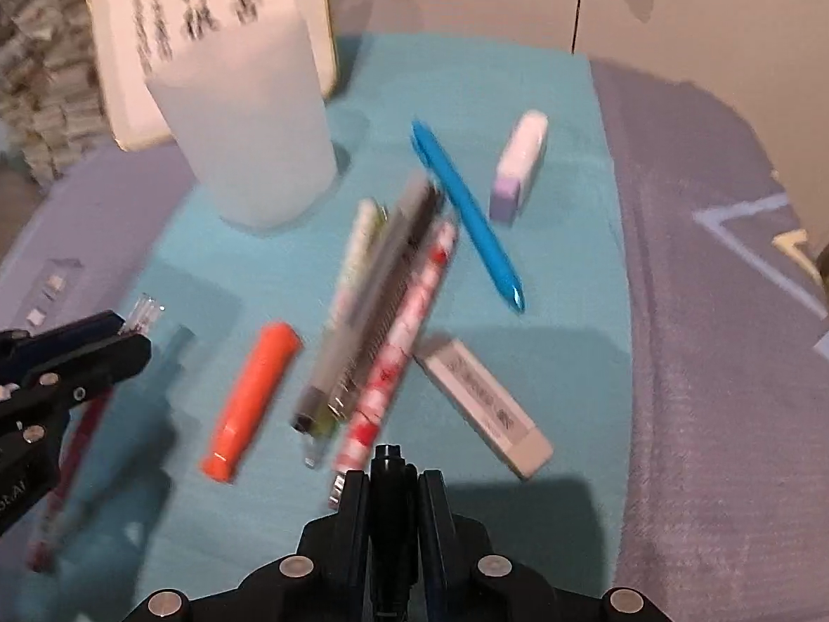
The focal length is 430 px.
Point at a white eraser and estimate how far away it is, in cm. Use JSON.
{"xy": [484, 409], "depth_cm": 14.9}
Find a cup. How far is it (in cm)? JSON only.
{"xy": [249, 138], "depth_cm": 15.6}
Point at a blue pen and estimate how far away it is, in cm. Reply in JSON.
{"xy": [470, 223], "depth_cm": 18.9}
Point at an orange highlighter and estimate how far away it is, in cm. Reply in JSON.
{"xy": [252, 410], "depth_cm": 15.8}
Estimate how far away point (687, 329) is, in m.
0.163
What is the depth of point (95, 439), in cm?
16.7
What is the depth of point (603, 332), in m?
0.167
